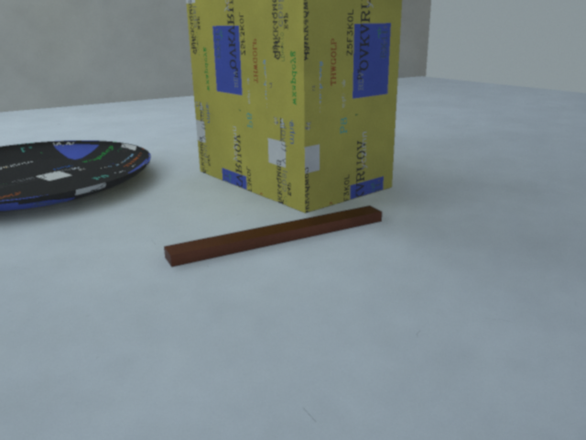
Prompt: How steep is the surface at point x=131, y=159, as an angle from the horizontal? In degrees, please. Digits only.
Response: 26

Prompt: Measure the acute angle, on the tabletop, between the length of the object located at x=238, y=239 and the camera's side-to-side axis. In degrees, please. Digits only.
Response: 27

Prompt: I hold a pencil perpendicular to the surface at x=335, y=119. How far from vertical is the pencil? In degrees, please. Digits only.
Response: 90

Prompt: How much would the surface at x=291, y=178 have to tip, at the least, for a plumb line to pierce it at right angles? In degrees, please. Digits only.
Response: 90

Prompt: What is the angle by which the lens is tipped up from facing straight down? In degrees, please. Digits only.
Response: 69

